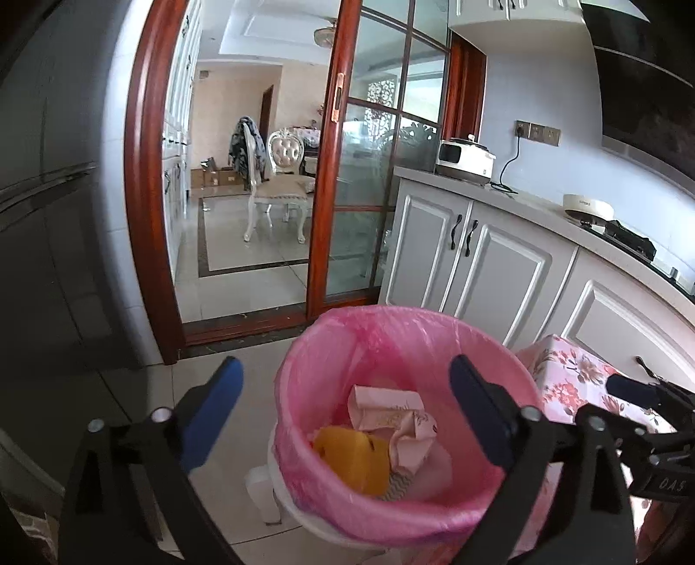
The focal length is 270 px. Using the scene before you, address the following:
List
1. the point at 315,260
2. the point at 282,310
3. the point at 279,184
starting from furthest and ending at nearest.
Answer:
the point at 279,184 → the point at 282,310 → the point at 315,260

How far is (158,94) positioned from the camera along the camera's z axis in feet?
1.819

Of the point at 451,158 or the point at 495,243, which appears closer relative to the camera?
the point at 495,243

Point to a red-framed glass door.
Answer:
(330, 196)

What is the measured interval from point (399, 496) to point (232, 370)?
24.8cm

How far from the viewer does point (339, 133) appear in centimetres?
96.4

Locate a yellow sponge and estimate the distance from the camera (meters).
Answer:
(352, 456), 0.202 meters

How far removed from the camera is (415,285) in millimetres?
1100

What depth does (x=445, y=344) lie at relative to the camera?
0.302 m

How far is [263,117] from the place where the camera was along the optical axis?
14.215 feet

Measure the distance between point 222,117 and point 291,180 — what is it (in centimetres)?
301.8

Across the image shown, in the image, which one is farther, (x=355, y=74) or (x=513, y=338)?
(x=355, y=74)

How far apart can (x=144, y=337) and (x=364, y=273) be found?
45.21 inches

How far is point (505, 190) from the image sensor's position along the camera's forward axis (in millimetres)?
1073

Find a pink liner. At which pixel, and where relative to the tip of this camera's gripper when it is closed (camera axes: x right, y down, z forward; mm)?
[391, 339], offset (53, 29, 180)

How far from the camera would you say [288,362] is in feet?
0.679

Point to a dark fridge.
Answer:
(44, 239)

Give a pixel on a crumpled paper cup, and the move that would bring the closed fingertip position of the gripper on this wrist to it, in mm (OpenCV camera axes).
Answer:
(391,417), offset (58, 136, 184)

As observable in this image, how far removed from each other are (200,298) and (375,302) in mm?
1026

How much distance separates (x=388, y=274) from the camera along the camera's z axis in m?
1.256

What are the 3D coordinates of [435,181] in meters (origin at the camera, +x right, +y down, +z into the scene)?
(0.319, -0.380, 0.884)

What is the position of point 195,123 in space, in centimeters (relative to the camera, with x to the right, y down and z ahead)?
(-285.6, -306.4, 375.4)
